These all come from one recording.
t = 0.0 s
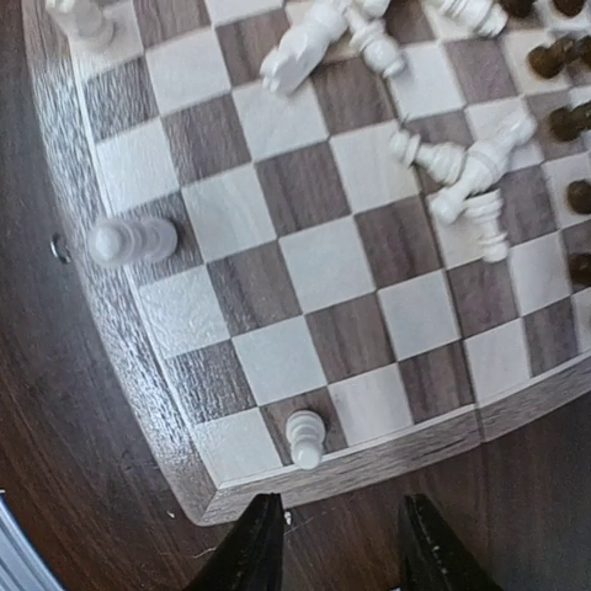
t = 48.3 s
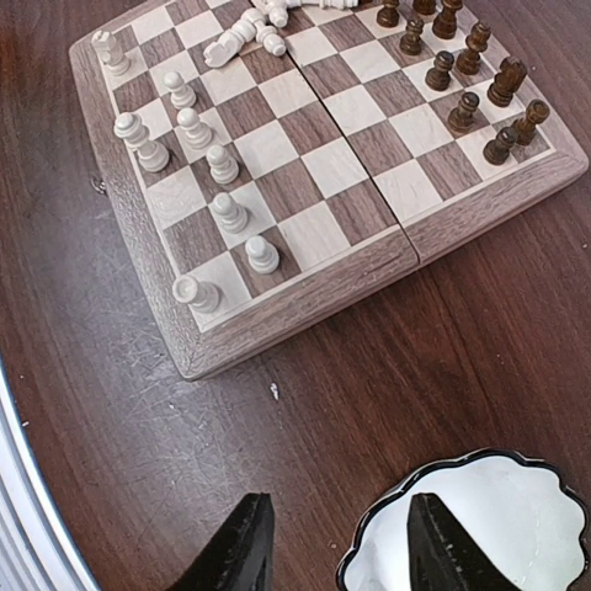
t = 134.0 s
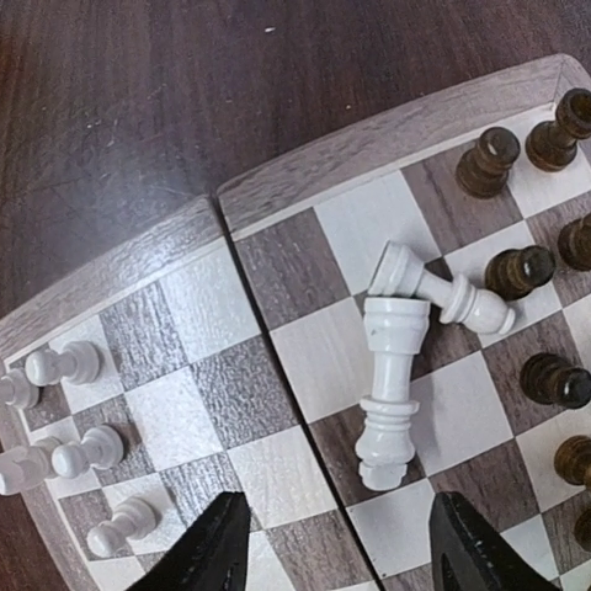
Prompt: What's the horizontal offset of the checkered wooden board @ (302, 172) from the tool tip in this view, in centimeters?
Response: 1.2 centimeters to the left

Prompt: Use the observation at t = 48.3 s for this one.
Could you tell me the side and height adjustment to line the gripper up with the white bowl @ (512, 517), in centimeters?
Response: 9.5 centimeters to the right, 10.1 centimeters down

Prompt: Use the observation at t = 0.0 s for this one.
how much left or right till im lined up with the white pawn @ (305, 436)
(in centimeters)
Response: 1.2 centimeters to the left

